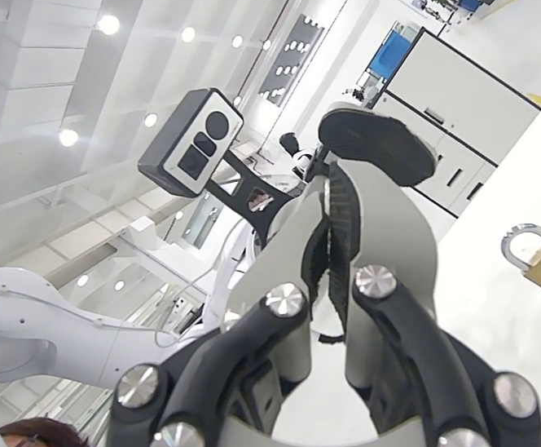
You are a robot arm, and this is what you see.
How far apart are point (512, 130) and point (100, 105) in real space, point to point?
404 cm.

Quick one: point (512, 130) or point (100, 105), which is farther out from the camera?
Point (100, 105).

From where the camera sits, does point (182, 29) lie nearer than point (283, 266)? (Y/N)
N.

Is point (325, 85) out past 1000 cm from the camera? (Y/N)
N.

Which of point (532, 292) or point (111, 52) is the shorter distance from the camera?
Point (532, 292).

